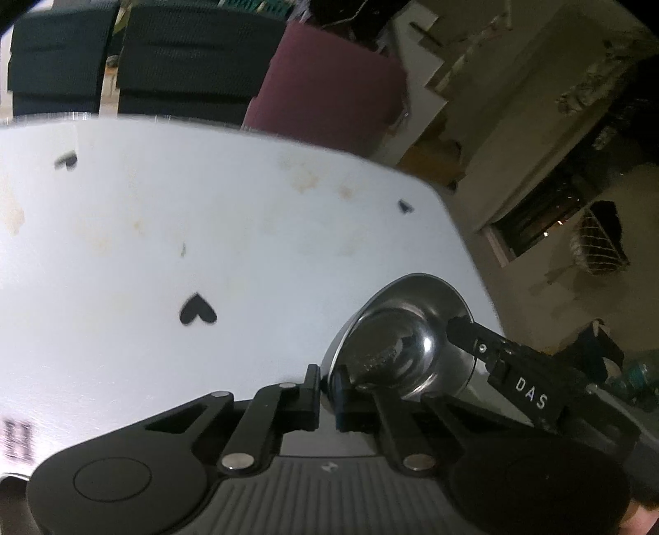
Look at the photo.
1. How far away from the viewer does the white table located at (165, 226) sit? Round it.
In this image, the depth of the white table located at (165, 226) is roughly 9 inches.
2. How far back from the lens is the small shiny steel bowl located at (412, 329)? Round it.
The distance between the lens and the small shiny steel bowl located at (412, 329) is 9 inches.
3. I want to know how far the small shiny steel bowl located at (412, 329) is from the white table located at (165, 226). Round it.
The distance of the small shiny steel bowl located at (412, 329) from the white table located at (165, 226) is about 8 inches.
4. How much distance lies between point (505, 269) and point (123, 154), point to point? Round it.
In the real scene, point (505, 269) and point (123, 154) are separated by 92 inches, point to point.
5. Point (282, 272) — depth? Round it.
From where the picture was taken, point (282, 272) is about 10 inches away.
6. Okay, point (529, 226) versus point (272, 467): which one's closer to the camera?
Looking at point (529, 226) and point (272, 467), what sits nearer the lens is point (272, 467).
